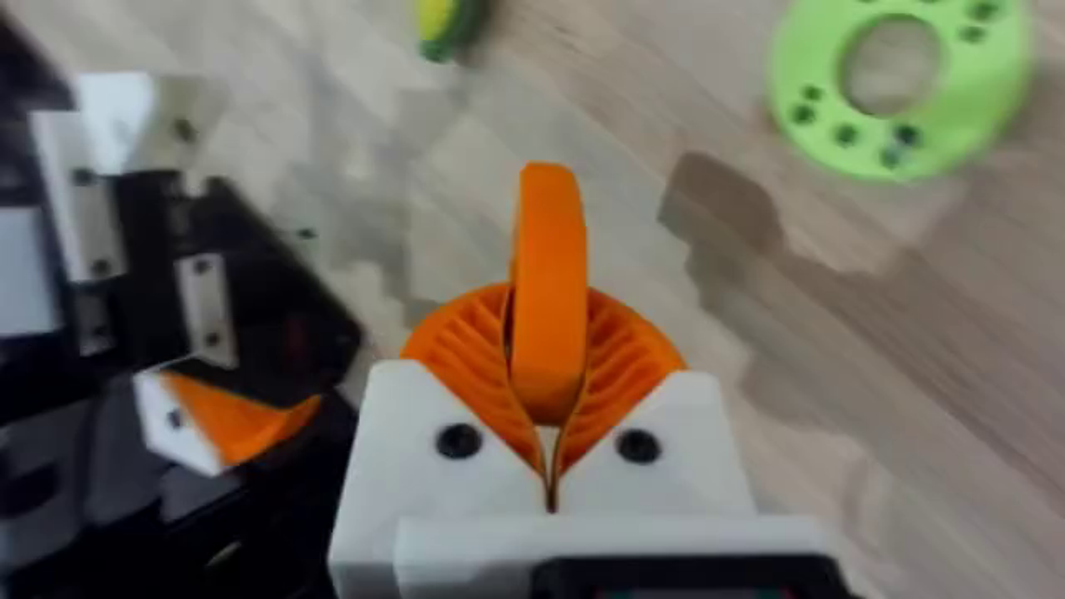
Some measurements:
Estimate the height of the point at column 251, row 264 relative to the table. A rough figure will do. 36 millimeters.
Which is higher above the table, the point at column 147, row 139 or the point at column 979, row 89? The point at column 147, row 139.
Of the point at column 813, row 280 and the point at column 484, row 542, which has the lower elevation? The point at column 813, row 280.
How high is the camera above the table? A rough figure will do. 311 millimeters.
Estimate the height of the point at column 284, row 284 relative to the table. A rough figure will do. 18 millimeters.
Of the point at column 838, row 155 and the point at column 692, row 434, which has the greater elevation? The point at column 692, row 434.
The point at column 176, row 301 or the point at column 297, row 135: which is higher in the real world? The point at column 176, row 301.
